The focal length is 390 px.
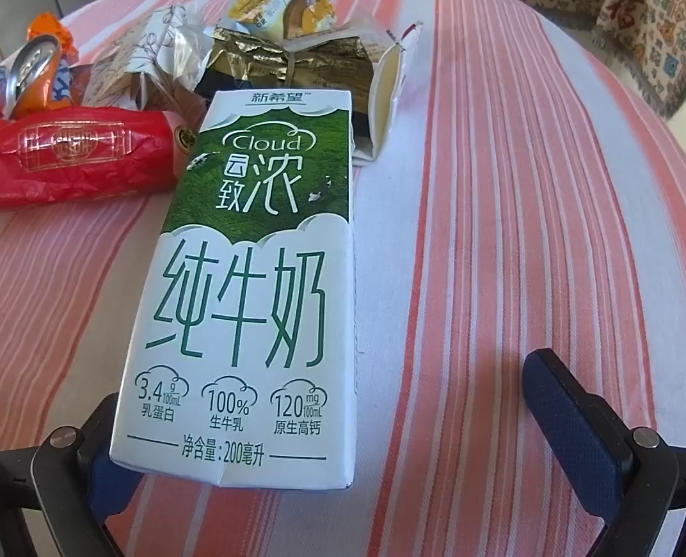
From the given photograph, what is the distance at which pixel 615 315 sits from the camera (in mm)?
106

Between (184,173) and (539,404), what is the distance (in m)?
0.110

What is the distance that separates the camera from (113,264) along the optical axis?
0.123 metres

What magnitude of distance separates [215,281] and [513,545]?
0.320ft

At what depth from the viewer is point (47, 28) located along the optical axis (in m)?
0.170

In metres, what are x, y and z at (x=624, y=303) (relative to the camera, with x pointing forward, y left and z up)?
(0.108, -0.094, -0.011)

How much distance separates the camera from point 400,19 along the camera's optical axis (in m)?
0.212

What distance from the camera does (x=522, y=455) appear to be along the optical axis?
0.089m

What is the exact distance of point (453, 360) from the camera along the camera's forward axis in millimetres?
105

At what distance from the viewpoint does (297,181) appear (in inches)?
3.74

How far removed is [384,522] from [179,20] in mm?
211

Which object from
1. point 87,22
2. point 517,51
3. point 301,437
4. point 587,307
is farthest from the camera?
point 87,22

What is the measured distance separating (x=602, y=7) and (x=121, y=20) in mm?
1011

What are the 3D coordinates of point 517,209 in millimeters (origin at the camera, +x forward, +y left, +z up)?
(130, -62, 24)

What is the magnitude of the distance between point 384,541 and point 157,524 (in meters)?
0.059

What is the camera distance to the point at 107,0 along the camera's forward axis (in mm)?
312

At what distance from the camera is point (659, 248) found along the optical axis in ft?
0.383

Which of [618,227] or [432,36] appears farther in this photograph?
[432,36]

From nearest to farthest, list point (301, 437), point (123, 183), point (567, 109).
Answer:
point (301, 437) < point (123, 183) < point (567, 109)

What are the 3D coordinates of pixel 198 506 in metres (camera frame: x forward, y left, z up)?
(0.086, 0.037, -0.060)

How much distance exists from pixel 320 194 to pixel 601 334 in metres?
0.095

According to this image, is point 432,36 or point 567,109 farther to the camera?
point 432,36

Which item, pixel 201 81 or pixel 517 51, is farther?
pixel 517 51
